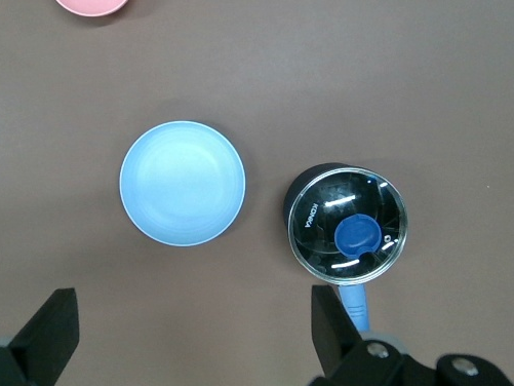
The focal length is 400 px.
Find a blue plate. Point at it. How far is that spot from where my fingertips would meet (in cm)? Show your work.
Where the fingertips would meet: pixel (195, 294), depth: about 16.4 cm
Blue plate: pixel (183, 178), depth: about 64.6 cm
Forward = object depth - fingertip depth = 64.6 - 16.4 = 48.2 cm
Right of the fingertips: about -5.1 cm
Down from the fingertips: about -1.3 cm
Distance = sqrt(forward^2 + right^2 + down^2) = sqrt(48.2^2 + (-5.1)^2 + (-1.3)^2) = 48.5 cm
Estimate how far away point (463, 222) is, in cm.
64.4
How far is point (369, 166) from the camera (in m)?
0.640
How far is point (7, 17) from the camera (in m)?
0.631
